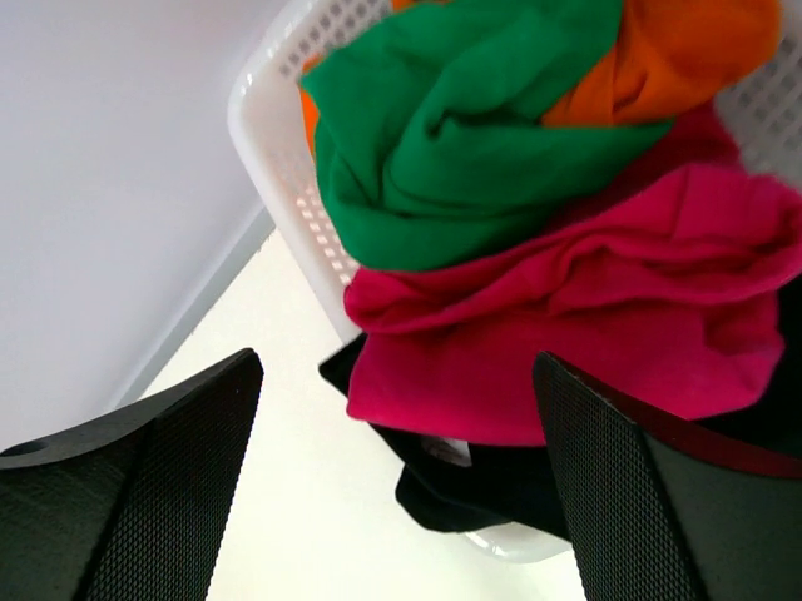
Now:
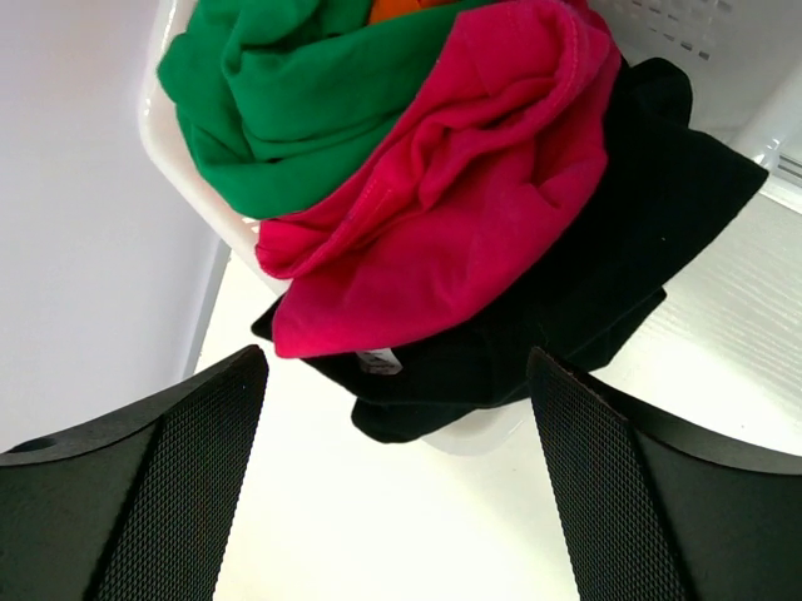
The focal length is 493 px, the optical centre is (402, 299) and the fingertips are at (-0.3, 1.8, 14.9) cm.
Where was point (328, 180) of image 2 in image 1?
[454, 252]
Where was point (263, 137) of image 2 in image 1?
[407, 190]
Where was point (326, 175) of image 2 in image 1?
[454, 246]
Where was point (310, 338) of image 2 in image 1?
[394, 411]
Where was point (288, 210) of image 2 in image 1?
[402, 268]
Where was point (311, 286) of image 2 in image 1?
[397, 348]
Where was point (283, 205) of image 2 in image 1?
[400, 262]
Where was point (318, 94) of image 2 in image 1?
[497, 177]
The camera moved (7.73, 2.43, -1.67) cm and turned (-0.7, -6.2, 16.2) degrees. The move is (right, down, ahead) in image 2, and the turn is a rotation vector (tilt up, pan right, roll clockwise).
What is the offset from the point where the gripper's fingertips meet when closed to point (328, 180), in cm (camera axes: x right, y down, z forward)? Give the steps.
In image 1: (454, 252)
Lens distortion: small
Corrected for the turn = (454, 252) rotated by (0.7, 6.2, -16.2) degrees = (492, 225)
Parallax in x = 492 − 328 = 164 px
Pixels from centre = 492 − 402 = 90 px
Depth = (focal length × move right − pixels from centre × move ahead) ÷ parallax = (493 × 7.73 − 90 × (-1.67)) ÷ 164 = (3810.89 − (-150.3)) ÷ 164 = 3961.19 ÷ 164 = 24.2 cm
Right of the camera = (x − centre x) × depth ÷ focal length = (328 − 402) × 24.2 ÷ 493 = -3.6 cm
Down from the camera = (y − centre y) × depth ÷ focal length = (180 − 299) × 24.2 ÷ 493 = -5.8 cm
From the fingertips = (right, down, depth) − fingertips = (-3.6, -5.8, 24.2) − (-0.3, 1.8, 14.9) = (-3.3, -7.6, 9.3) cm
Between the fingers? no
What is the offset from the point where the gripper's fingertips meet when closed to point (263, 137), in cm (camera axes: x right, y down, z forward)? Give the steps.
In image 1: (407, 190)
Lens distortion: small
Corrected for the turn = (407, 190) rotated by (0.7, 6.2, -16.2) degrees = (428, 179)
Parallax in x = 428 − 263 = 165 px
Pixels from centre = 428 − 402 = 26 px
Depth = (focal length × move right − pixels from centre × move ahead) ÷ parallax = (493 × 7.73 − 26 × (-1.67)) ÷ 165 = (3810.89 − (-43.42)) ÷ 165 = 3854.31 ÷ 165 = 23.4 cm
Right of the camera = (x − centre x) × depth ÷ focal length = (263 − 402) × 23.4 ÷ 493 = -6.6 cm
Down from the camera = (y − centre y) × depth ÷ focal length = (137 − 299) × 23.4 ÷ 493 = -7.7 cm
From the fingertips = (right, down, depth) − fingertips = (-6.6, -7.7, 23.4) − (-0.3, 1.8, 14.9) = (-6.3, -9.5, 8.5) cm
Between the fingers? no
